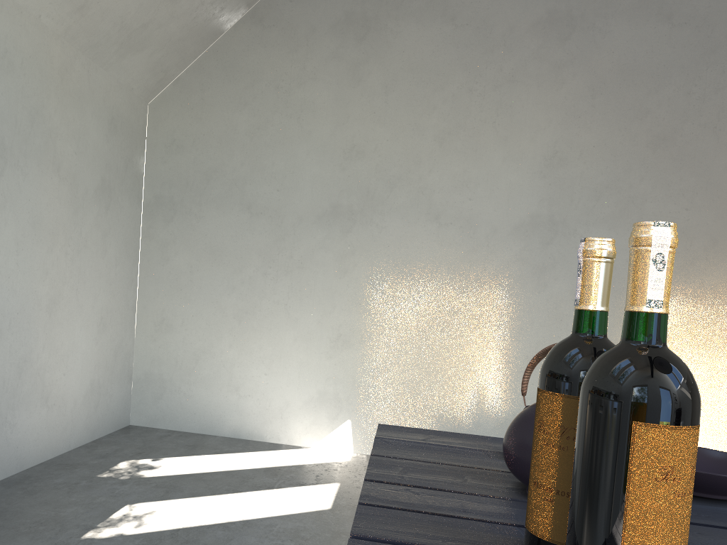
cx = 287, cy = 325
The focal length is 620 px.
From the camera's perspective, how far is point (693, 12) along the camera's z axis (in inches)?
150

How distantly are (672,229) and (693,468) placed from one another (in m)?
0.19

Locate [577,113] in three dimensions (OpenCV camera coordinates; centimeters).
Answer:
(187, -135, 396)

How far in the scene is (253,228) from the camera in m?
4.39

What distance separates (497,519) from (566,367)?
259mm

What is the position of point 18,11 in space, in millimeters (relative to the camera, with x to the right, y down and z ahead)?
(-1288, -1524, 3014)

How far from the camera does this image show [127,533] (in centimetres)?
262

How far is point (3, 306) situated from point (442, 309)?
2.68 m

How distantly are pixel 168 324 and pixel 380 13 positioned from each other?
2.61m

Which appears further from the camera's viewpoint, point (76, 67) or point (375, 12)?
point (375, 12)

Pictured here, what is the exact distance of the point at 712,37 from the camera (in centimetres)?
379

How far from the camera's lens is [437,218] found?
4.15 m

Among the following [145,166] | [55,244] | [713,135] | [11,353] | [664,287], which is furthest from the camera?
[145,166]

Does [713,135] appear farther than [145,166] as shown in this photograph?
No

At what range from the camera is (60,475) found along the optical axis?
331 centimetres

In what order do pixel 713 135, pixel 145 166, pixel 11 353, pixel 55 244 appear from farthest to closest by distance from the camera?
pixel 145 166 > pixel 713 135 > pixel 55 244 > pixel 11 353

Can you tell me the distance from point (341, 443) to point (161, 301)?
164 cm

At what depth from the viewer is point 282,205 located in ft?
14.3

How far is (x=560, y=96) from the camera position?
3971mm

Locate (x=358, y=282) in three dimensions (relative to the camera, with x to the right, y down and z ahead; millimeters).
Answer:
(498, -293, 4262)

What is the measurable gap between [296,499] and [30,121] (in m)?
2.36

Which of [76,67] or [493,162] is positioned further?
[493,162]

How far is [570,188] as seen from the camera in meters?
3.98
